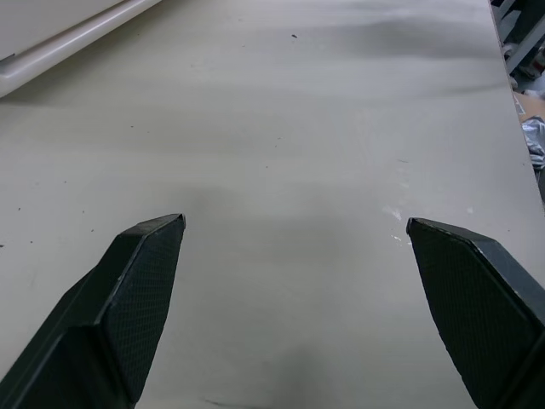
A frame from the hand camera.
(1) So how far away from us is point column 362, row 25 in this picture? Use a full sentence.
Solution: The distance between the camera and point column 362, row 25 comes out to 0.303 meters.
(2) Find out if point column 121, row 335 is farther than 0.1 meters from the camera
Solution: no
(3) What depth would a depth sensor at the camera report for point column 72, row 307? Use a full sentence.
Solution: The camera sees point column 72, row 307 at a depth of 0.060 meters.
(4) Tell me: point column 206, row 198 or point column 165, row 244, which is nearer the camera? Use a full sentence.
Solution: Checking point column 206, row 198 against point column 165, row 244, the one with less depth is point column 165, row 244.
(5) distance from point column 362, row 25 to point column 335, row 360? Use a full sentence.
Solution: Going straight from point column 362, row 25 to point column 335, row 360 covers 0.295 meters.
